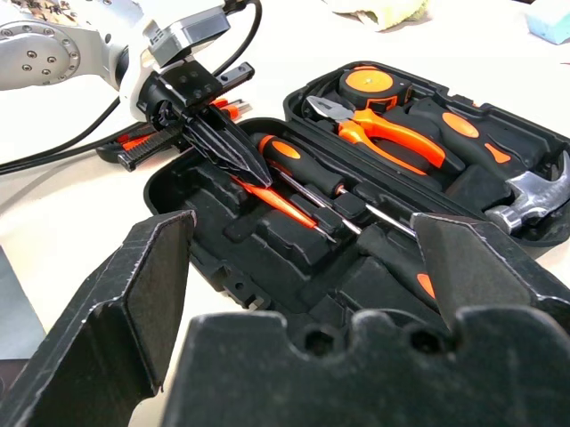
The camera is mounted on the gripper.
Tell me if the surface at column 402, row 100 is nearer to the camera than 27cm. No.
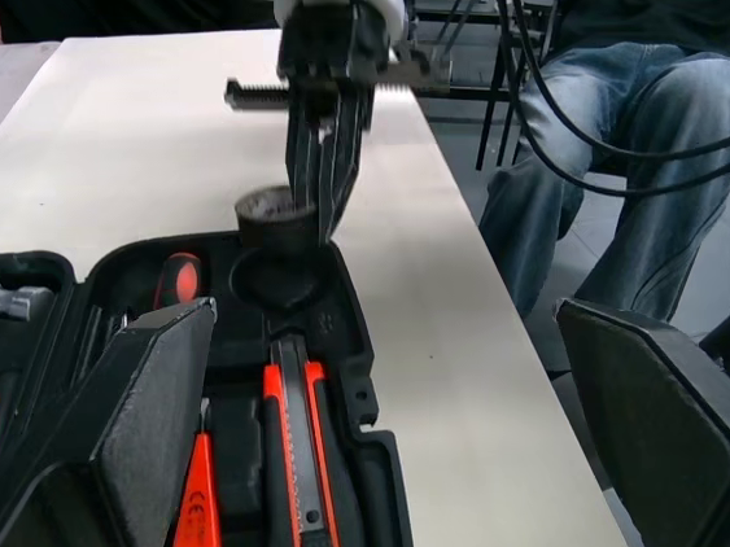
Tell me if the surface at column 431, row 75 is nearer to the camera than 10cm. No.
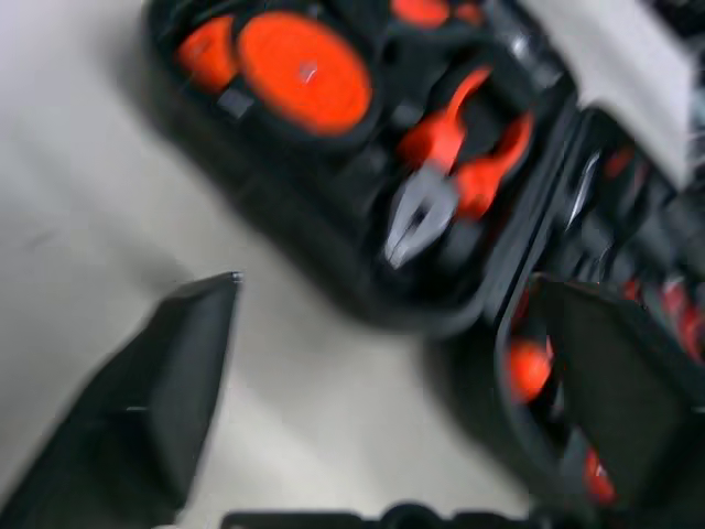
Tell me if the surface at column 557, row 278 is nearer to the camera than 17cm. Yes.
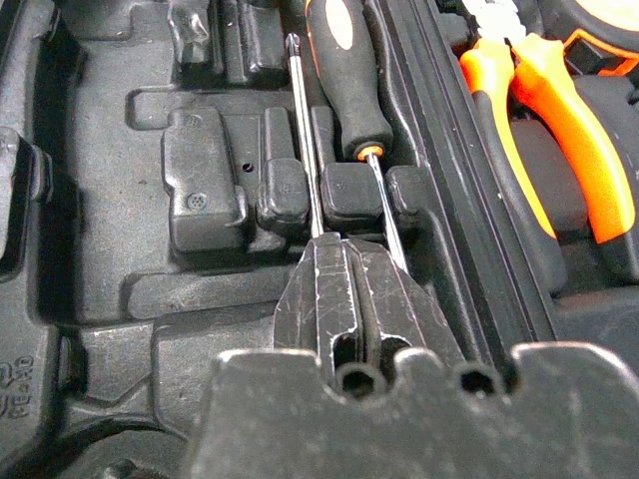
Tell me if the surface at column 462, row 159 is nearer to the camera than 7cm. No.
